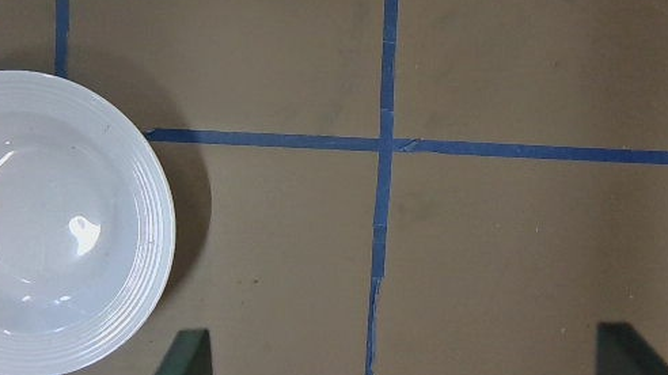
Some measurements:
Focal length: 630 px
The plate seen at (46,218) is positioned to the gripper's left.
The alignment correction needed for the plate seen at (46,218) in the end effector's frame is 24.6 centimetres left and 5.1 centimetres down.
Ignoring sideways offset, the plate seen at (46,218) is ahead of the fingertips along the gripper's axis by 31.4 centimetres.
